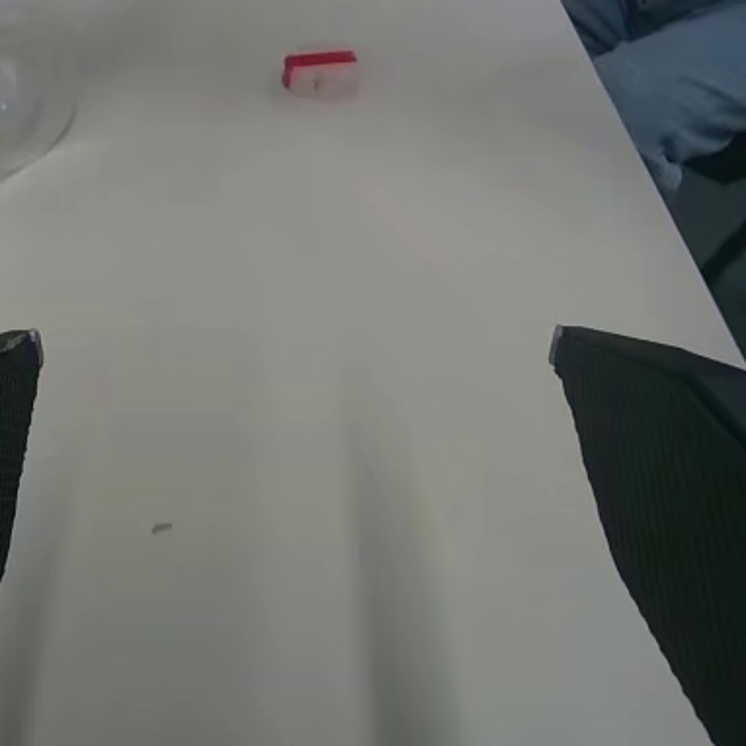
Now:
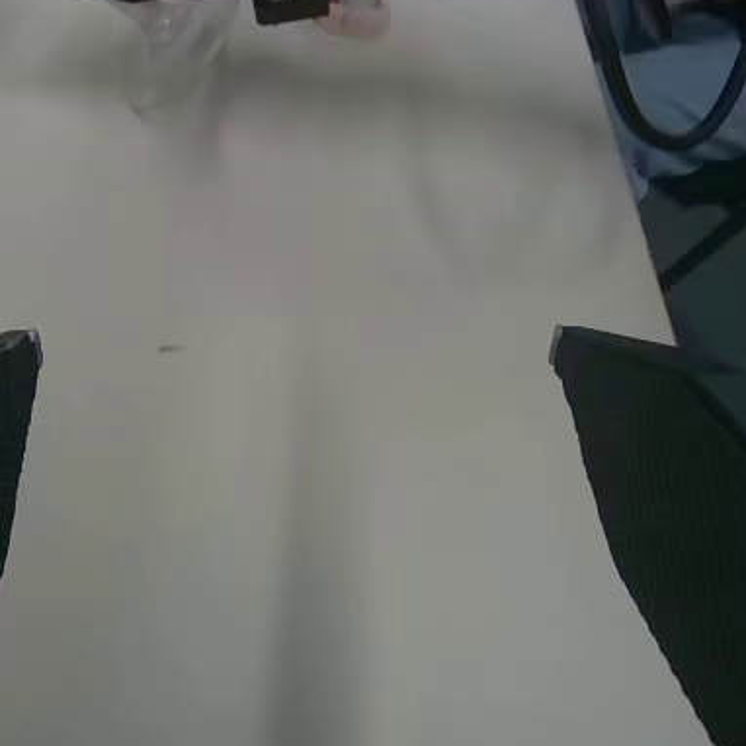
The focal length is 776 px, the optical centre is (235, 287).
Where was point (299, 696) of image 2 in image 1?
out of view
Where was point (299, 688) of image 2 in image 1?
out of view
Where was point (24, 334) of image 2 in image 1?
on the gripper
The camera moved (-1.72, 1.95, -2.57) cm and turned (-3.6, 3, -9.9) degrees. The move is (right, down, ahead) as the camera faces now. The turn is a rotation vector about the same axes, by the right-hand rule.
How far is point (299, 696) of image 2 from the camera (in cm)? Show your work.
Same point in image 1: out of view, so can't triangulate
Depth ≈ 16.3 cm
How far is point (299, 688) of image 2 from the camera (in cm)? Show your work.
Same point in image 1: out of view, so can't triangulate
Depth ≈ 16.4 cm
